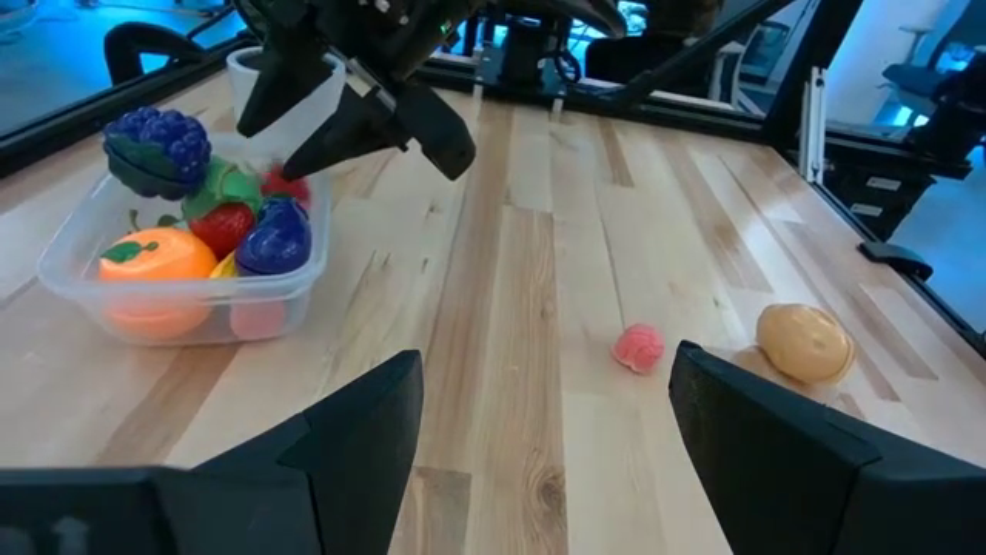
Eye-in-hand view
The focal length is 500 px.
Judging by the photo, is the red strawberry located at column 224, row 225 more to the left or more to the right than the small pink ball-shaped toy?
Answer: left
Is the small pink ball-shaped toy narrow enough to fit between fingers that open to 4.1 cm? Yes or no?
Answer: yes
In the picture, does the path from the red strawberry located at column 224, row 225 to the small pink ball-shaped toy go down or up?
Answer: down
